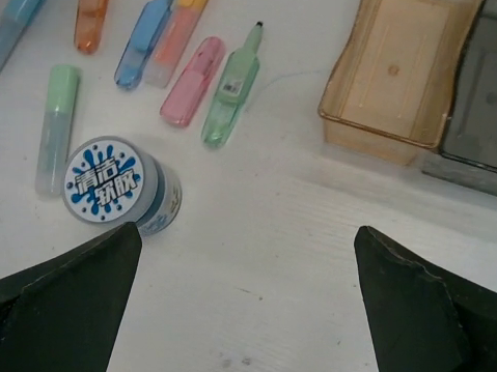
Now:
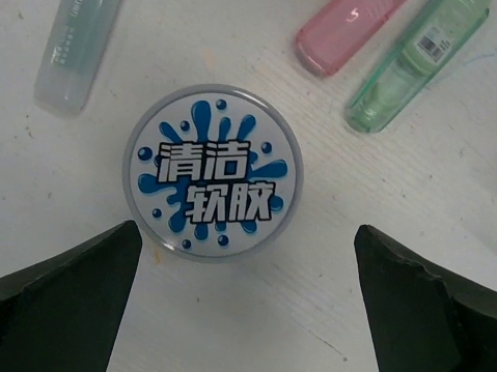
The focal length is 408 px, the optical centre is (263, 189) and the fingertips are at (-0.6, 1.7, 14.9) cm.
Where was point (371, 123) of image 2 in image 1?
[218, 140]
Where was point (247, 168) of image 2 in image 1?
[117, 168]
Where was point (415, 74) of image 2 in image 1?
[230, 104]
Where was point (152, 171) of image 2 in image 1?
[75, 191]
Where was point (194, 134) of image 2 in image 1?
[88, 165]
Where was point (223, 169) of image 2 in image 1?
[107, 174]
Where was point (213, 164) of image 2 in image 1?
[101, 174]
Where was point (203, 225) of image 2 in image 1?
[107, 204]
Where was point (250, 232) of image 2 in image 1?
[130, 197]
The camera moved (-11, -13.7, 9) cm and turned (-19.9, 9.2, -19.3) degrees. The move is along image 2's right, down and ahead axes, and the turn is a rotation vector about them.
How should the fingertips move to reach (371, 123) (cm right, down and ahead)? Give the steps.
In image 1: (218, 140)
Lens distortion: small
Corrected for the turn = (218, 140) rotated by (19.9, -9.2, 19.3) degrees = (189, -45)
Shift in x = 189 - 371 = -182 px
Pixels from centre = 189 - 263 = -74 px
Depth = (focal length * move right - pixels from centre * move ahead) / shift = (408 * (-11) - (-74) * 9) / (-182) = (-4488 - (-666)) / (-182) = -3822 / (-182) = 21.0 cm
Right of the camera = (x - centre x) * depth / focal length = (371 - 263) * 21.0 / 408 = 5.6 cm
Down from the camera = (y - centre y) * depth / focal length = (123 - 189) * 21.0 / 408 = -3.4 cm
From the fingertips = (right, down, depth) - fingertips = (5.6, -3.4, 21.0) - (-0.6, 1.7, 14.9) = (6.2, -5.1, 6.1) cm
If I closed now, would that point be between the fingertips? no
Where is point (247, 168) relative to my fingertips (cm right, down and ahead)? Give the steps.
In image 1: (117, 168)
Lens distortion: small
Corrected for the turn = (117, 168) rotated by (19.9, -9.2, 19.3) degrees = (62, -60)
Shift in y = -60 - 168 = -228 px
Pixels from centre = -60 - 189 = -249 px
Depth = (focal length * move down - pixels from centre * move ahead) / shift = (408 * (-13.7) - (-249) * 9) / (-228) = (-5589.6 - (-2241)) / (-228) = -3348.6 / (-228) = 14.7 cm
Right of the camera = (x - centre x) * depth / focal length = (247 - 263) * 14.7 / 408 = -0.6 cm
Down from the camera = (y - centre y) * depth / focal length = (168 - 189) * 14.7 / 408 = -0.8 cm
From the fingertips = (right, down, depth) - fingertips = (-0.6, -0.8, 14.7) - (-0.6, 1.7, 14.9) = (0.0, -2.5, -0.2) cm
If I closed now, would that point be between the fingertips? no
